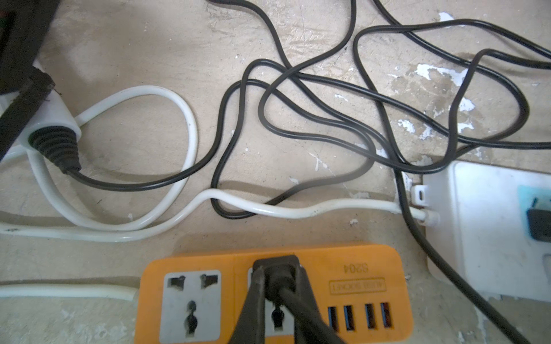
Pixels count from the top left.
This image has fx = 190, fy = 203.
nearer the camera? the point at (196, 241) or the point at (287, 304)
1: the point at (287, 304)
2: the point at (196, 241)
-> 1: the point at (287, 304)
Does the point at (295, 37) or the point at (360, 226) sit farther from the camera?
1: the point at (360, 226)
2: the point at (295, 37)
-> 2: the point at (295, 37)
please estimate depth for the point at (235, 129)
1: 0.166 m
2: 0.641 m
3: 0.326 m
-> 1: 0.166 m
Find which of the point at (130, 19) and the point at (220, 271) lies farther from the camera.
1: the point at (130, 19)
2: the point at (220, 271)
-> 1: the point at (130, 19)
